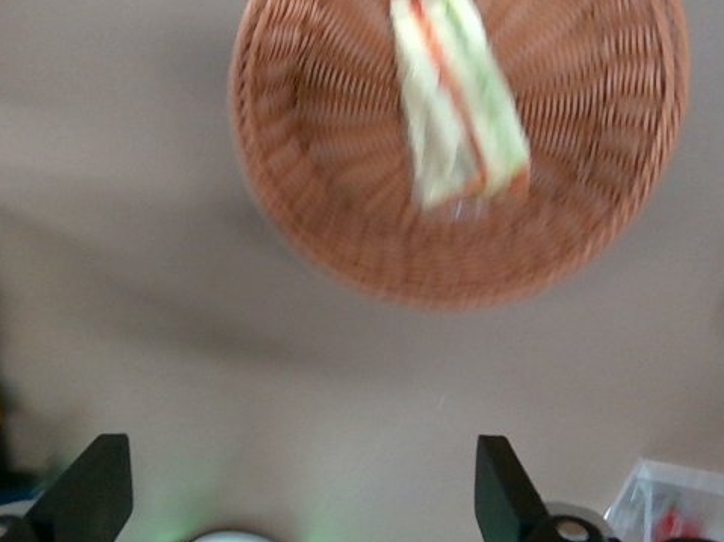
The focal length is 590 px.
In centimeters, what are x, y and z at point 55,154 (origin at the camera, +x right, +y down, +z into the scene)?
(-25.2, -9.6, 47.3)

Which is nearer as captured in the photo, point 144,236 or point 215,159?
point 215,159

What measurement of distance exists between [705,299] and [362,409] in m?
0.317

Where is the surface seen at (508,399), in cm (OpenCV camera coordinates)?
(13.7, 12.0, 55.3)

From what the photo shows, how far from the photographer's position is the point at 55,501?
0.377 feet

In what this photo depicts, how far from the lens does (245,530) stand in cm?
66.4

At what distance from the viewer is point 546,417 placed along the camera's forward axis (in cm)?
55.9

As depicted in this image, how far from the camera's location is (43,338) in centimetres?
56.0

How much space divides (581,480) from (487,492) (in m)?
0.519

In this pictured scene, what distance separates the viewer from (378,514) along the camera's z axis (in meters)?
0.635

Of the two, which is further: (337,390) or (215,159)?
(337,390)

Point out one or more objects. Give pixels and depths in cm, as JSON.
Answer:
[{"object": "sandwich", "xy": [458, 94], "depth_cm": 33.2}]

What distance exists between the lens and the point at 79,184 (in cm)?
48.3

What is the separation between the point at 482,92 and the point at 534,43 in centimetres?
10.5

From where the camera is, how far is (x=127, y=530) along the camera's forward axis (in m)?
0.679

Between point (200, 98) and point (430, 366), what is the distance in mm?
304

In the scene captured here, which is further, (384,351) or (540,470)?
(540,470)

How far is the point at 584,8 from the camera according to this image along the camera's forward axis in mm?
387
